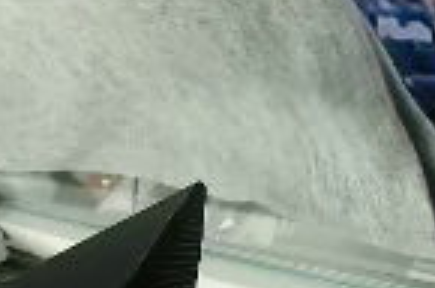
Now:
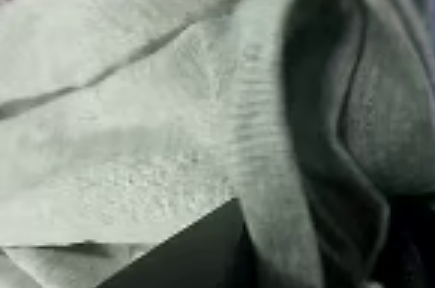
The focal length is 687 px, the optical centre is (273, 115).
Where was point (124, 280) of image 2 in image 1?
on the gripper
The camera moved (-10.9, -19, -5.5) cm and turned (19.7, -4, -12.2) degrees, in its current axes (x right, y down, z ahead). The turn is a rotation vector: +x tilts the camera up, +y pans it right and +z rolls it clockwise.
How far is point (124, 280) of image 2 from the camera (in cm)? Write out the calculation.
Match in image 1: it moves with the camera, so can't triangulate
Depth ≈ 11.8 cm
